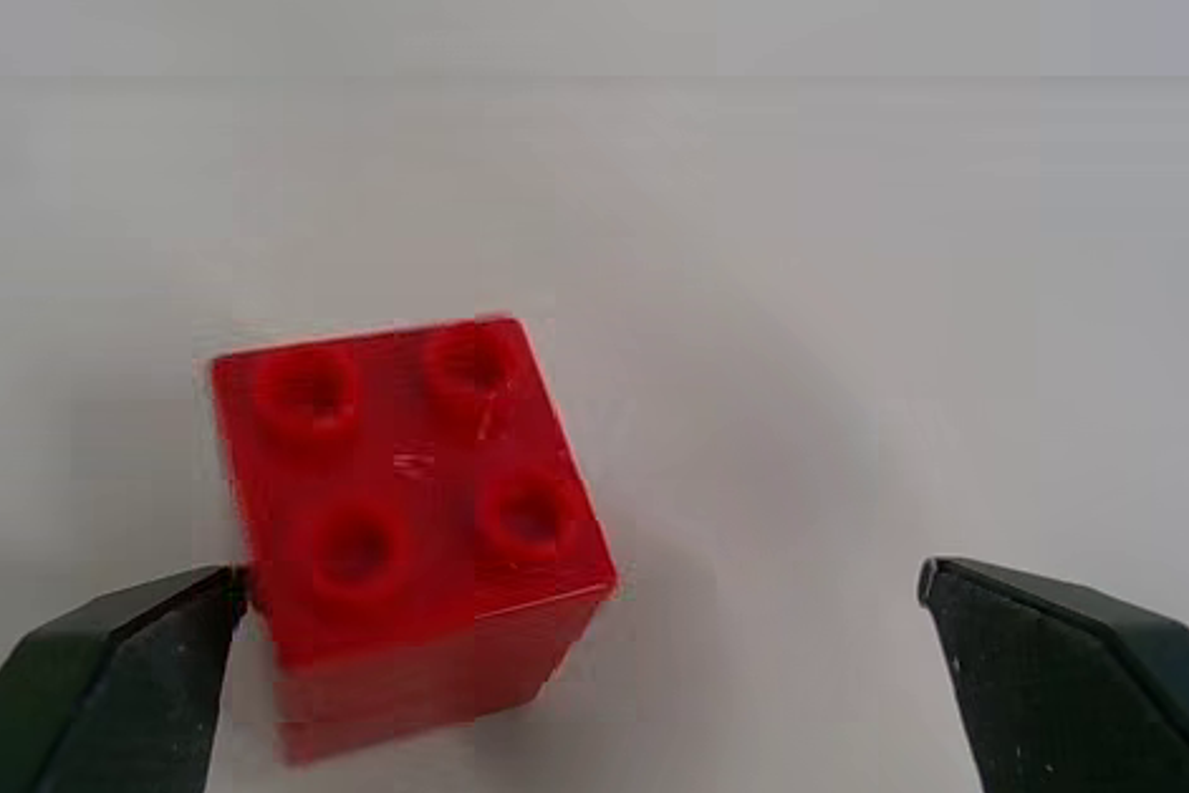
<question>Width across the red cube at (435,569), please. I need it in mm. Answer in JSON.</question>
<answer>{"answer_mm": 32}</answer>
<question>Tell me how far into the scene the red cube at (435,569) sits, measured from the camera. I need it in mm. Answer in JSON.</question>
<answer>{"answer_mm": 95}</answer>
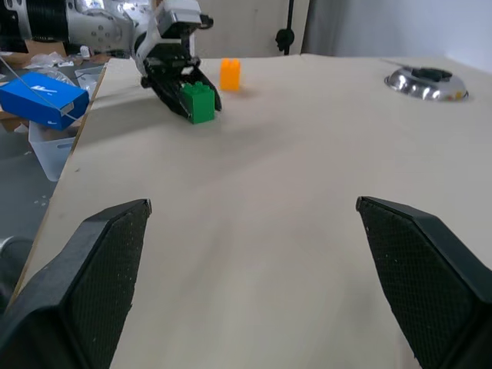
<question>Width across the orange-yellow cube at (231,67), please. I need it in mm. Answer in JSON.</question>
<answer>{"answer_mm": 30}</answer>
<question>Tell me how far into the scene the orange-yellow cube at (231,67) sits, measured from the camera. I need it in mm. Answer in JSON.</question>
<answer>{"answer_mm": 464}</answer>
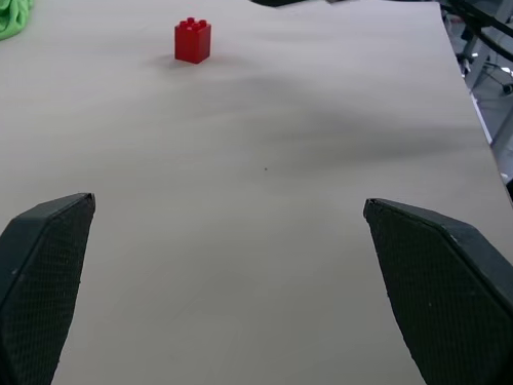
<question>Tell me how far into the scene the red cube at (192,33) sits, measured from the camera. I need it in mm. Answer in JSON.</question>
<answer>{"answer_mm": 442}</answer>
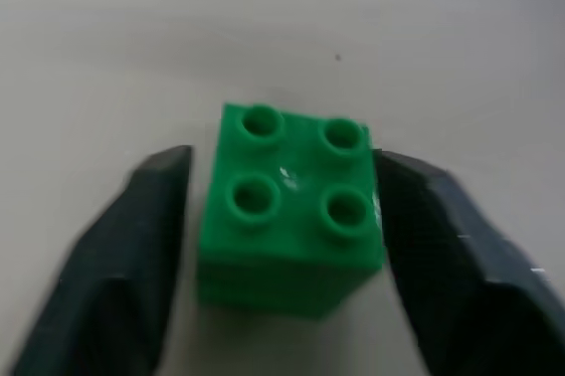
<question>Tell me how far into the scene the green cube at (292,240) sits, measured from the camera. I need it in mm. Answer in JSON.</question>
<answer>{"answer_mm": 73}</answer>
